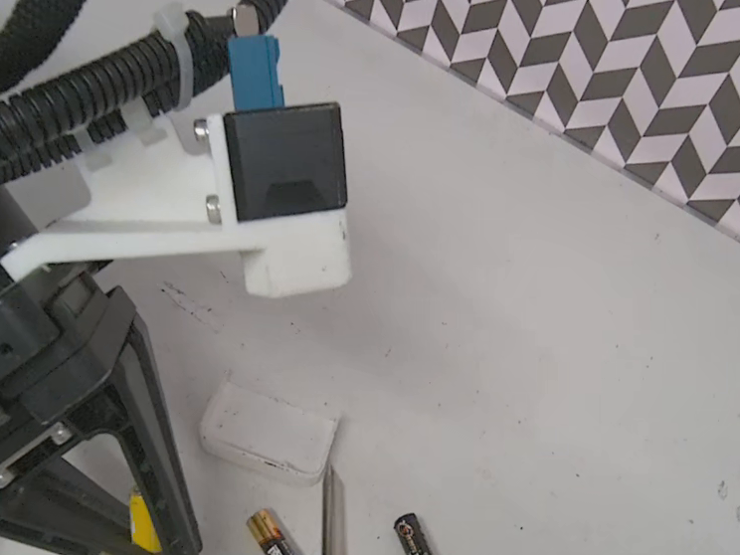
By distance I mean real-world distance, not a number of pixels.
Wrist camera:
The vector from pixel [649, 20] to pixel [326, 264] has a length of 0.388 metres.
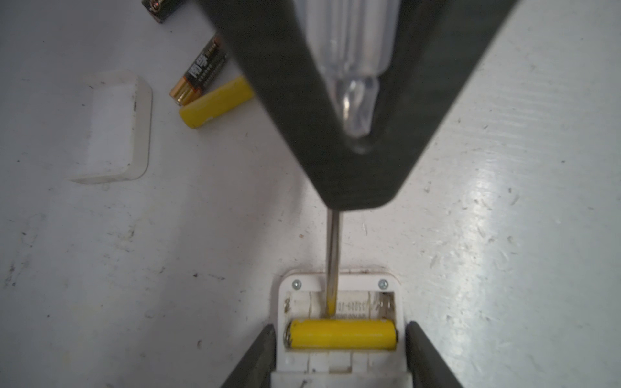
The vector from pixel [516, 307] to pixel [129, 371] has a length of 0.181 metres.
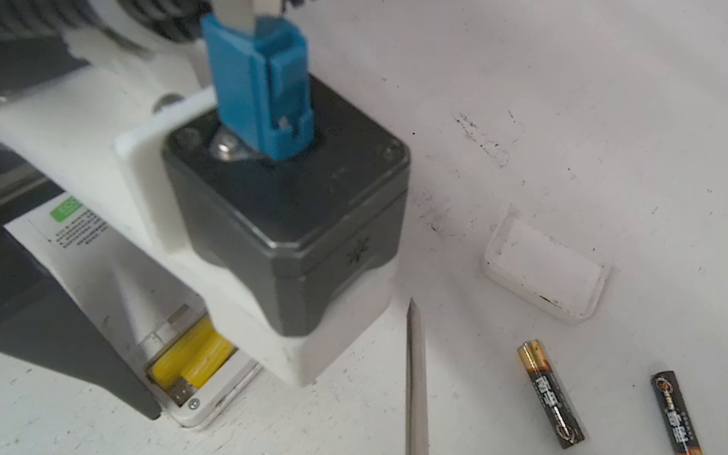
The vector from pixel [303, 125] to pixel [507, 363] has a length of 0.168 metres.
